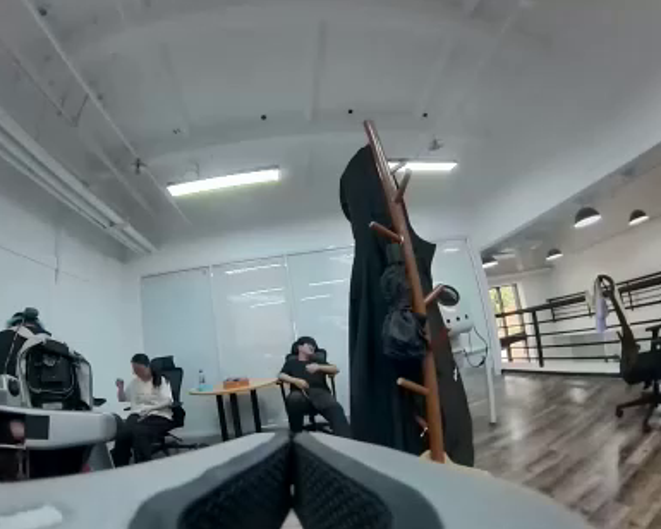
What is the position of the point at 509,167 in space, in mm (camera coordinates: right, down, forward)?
(2830, -1584, 3816)

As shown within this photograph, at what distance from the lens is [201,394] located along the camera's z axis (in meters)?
2.152

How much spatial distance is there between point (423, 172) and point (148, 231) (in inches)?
173.33

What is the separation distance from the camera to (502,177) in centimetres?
399.4

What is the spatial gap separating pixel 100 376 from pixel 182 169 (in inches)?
115.48

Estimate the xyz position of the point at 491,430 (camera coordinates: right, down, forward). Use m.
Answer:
(1.539, 1.422, 1.947)

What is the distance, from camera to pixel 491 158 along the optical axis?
4003 mm

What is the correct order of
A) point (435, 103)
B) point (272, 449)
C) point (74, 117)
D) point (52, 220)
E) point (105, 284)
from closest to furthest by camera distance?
point (272, 449) < point (74, 117) < point (52, 220) < point (105, 284) < point (435, 103)

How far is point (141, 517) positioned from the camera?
2.9 centimetres

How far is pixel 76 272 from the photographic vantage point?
7.186 feet

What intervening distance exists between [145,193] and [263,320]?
248.2 cm

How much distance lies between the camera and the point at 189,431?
2.531m

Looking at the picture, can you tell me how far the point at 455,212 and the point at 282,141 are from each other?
3155mm

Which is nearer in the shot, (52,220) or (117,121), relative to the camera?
(52,220)

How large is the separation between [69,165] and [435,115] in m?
4.646

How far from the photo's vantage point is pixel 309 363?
280.5 cm

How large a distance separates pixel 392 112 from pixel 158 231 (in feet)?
12.451

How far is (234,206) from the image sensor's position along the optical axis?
3897mm

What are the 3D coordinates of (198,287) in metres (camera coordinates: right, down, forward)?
(-1.876, 0.294, 3.395)

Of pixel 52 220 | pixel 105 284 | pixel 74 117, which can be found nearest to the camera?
pixel 74 117

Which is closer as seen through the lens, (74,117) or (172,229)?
(74,117)

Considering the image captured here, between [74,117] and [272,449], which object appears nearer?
[272,449]

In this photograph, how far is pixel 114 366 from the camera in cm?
243.4
